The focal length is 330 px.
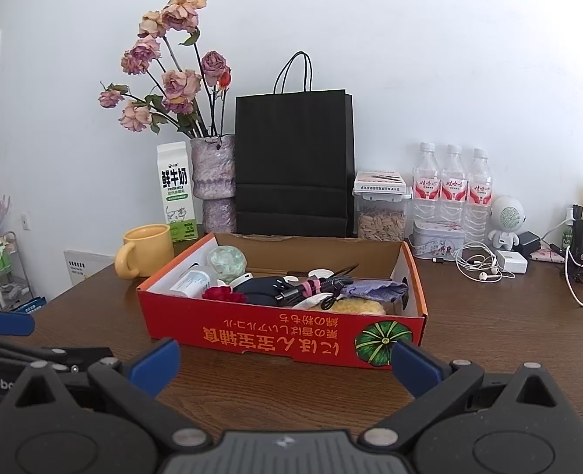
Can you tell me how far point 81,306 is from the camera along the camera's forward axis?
1.509 ft

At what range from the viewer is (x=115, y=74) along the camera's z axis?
0.880 metres

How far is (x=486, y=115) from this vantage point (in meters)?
0.607

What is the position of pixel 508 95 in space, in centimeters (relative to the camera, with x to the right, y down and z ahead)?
(49.3, -33.5, 57.4)

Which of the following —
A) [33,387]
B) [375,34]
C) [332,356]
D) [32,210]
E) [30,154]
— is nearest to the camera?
[33,387]

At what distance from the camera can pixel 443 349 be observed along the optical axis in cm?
34.6

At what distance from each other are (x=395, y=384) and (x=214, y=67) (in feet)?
2.045

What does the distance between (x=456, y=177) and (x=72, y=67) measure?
1.340 m

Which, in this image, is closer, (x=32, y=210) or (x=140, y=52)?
(x=140, y=52)

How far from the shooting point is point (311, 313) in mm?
313

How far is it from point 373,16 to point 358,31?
5.8cm

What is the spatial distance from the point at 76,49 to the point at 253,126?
0.914m

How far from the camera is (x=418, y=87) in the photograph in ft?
2.107

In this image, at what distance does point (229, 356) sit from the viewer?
1.158ft

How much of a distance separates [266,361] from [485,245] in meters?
0.553

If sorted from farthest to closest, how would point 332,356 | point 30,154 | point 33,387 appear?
point 30,154 → point 332,356 → point 33,387

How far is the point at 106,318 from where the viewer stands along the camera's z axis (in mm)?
429

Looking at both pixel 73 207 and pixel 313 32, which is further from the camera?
pixel 73 207

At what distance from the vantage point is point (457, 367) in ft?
0.270

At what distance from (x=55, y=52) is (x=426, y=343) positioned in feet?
5.185

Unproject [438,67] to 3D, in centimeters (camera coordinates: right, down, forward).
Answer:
(32.9, -38.9, 61.3)

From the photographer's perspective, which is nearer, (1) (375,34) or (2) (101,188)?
(1) (375,34)

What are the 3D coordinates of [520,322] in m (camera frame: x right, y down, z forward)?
(0.339, 0.117, 0.381)
